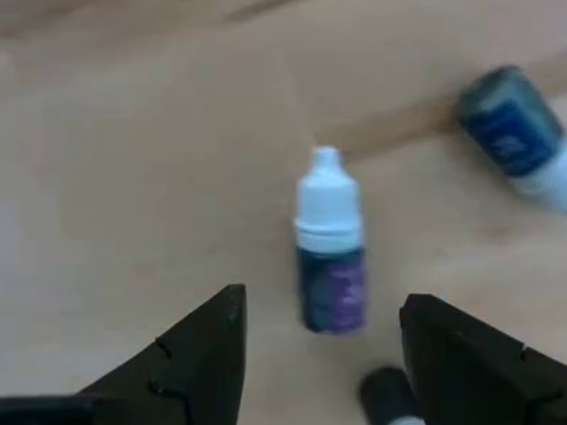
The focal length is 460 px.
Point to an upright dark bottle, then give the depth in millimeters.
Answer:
(328,245), 114 millimeters

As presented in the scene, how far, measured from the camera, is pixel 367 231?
132 mm

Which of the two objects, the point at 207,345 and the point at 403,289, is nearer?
the point at 207,345

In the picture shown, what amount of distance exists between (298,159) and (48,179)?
0.066 metres

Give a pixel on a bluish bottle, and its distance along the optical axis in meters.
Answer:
[521, 123], 0.108 meters

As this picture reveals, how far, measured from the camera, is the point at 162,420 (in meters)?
0.049

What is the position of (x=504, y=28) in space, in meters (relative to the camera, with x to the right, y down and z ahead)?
(0.057, -0.047, 0.118)

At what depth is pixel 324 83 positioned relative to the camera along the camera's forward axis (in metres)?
0.118

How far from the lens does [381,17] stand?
0.376ft

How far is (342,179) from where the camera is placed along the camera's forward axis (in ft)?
0.375

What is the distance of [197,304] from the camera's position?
0.134 metres

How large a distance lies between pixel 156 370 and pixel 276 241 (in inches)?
2.73

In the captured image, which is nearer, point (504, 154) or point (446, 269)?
point (504, 154)

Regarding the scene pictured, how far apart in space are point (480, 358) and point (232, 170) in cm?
7.7

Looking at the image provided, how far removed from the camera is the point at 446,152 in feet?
0.416

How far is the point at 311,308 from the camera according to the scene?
0.394 ft

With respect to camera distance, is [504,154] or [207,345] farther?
[504,154]

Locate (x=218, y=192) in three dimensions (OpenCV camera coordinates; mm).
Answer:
(-17, -5, 124)

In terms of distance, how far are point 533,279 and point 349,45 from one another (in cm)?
9.3
